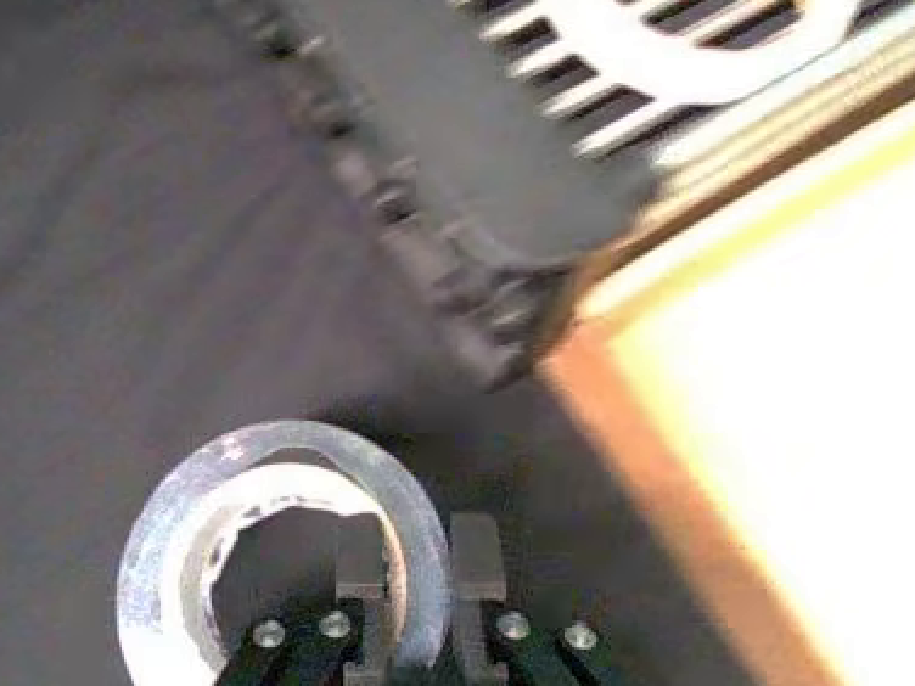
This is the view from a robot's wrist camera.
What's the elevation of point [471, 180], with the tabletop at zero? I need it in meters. Its height is 0.086 m.
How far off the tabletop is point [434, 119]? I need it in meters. It's 0.086 m up.
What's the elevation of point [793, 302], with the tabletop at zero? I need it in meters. It's 0.000 m up.
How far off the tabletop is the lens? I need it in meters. The camera is at 0.236 m.
